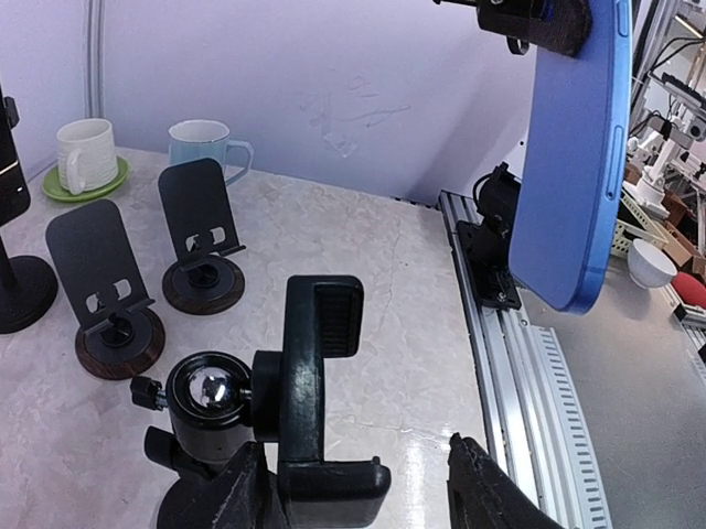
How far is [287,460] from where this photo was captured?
75 millimetres

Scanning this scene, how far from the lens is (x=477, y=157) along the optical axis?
2.256 feet

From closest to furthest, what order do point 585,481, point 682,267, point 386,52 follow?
point 585,481
point 386,52
point 682,267

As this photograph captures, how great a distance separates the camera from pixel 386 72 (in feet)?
1.984

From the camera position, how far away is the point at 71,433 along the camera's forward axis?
242 millimetres

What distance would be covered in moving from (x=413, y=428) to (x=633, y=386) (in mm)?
346

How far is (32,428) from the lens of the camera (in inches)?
9.08

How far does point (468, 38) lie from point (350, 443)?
0.614 metres

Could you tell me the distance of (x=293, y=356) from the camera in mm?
96

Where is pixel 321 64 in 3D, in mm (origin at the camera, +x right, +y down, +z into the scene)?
(-55, -341, 603)

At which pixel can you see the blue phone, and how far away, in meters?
[574, 164], 0.098 meters

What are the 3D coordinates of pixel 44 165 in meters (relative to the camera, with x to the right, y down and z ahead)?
(-0.569, -0.183, 0.543)

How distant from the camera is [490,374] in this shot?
40.2cm

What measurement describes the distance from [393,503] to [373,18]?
2.149 feet

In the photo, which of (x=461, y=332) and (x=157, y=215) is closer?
(x=461, y=332)

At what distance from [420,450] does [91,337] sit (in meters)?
0.323

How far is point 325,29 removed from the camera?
1.852 ft

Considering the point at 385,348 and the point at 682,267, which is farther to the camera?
the point at 682,267
